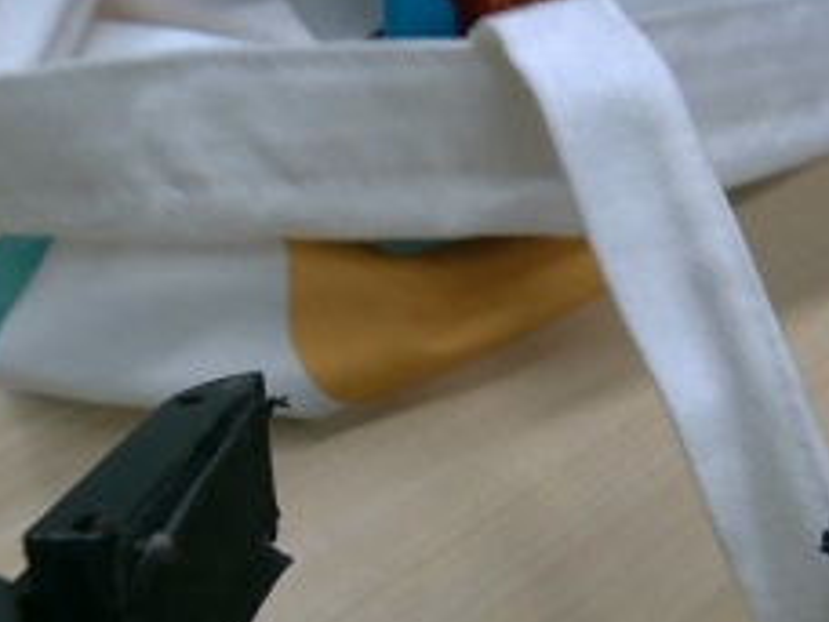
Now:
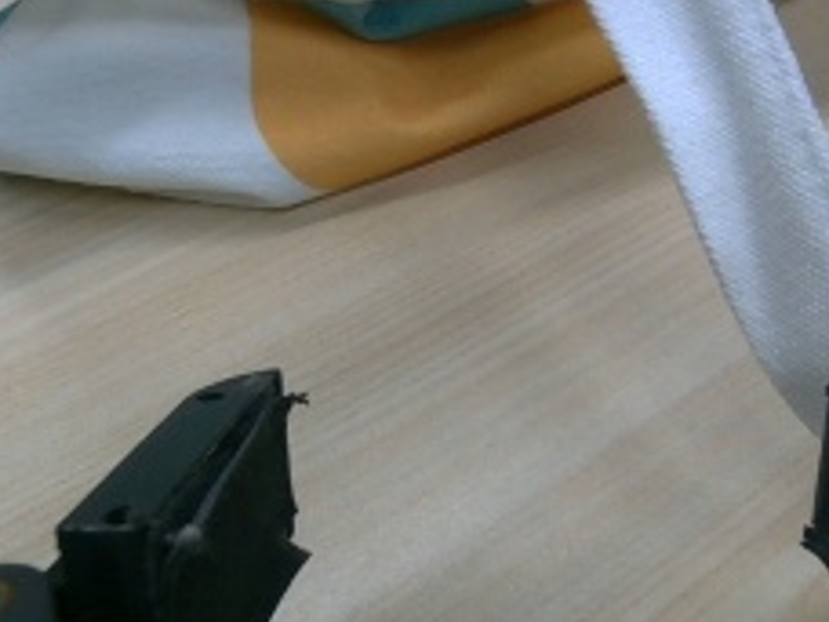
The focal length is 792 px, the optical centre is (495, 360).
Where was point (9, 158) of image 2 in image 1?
[50, 384]
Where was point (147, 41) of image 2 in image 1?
[189, 273]
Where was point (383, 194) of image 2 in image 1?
[405, 401]
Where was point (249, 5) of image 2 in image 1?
[289, 241]
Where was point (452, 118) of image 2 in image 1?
[470, 328]
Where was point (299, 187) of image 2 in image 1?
[329, 400]
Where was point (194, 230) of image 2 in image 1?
hidden
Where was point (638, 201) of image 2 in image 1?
[642, 407]
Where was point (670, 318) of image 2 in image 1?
[677, 530]
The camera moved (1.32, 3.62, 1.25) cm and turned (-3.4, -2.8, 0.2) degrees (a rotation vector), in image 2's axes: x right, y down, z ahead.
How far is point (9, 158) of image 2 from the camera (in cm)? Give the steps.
Same point in image 1: (50, 384)
Lens distortion: small
Corrected for the turn = (50, 384) rotated by (3.4, 2.8, -0.2) degrees = (100, 338)
Disparity in y = 338 - 158 = 180 px
Pixels from centre = 338 - 360 = -22 px
Depth = (focal length * move down - pixels from centre * move ahead) / disparity = (792 * 3.62 - (-22) * 1.25) / 180 = (2867.04 - (-27.5)) / 180 = 2894.54 / 180 = 16.1 cm
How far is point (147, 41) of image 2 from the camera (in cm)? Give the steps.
Same point in image 1: (189, 273)
Lens distortion: small
Corrected for the turn = (189, 273) rotated by (3.4, 2.8, -0.2) degrees = (230, 228)
Disparity in y = 228 - 41 = 187 px
Pixels from centre = 228 - 360 = -132 px
Depth = (focal length * move down - pixels from centre * move ahead) / disparity = (792 * 3.62 - (-132) * 1.25) / 187 = (2867.04 - (-165)) / 187 = 3032.04 / 187 = 16.2 cm
